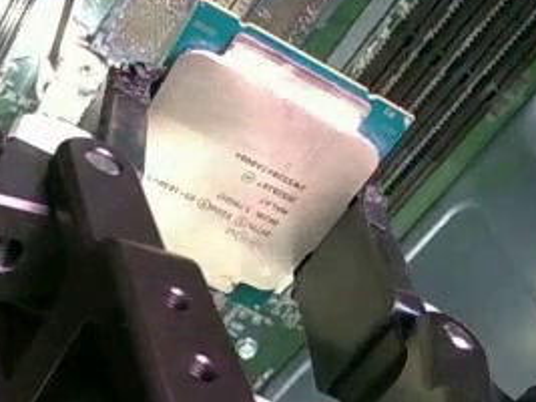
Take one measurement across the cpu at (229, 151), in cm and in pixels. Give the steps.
Physical span ~ 4.2 cm
Opposite edges: (150, 104), (339, 216)
Span in pixels = sqrt((339 - 150)**2 + (216 - 104)**2) = 220 px
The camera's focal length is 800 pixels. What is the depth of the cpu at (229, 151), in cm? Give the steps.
Depth = focal length * physical span / span in pixels = 800 * 4.2 / 220 = 15.3 cm
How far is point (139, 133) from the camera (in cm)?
13.0
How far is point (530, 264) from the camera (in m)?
0.204
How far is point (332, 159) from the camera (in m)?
0.145
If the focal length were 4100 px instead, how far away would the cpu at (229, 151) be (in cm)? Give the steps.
Depth = focal length * physical span / span in pixels = 4100 * 4.2 / 220 = 78.3 cm
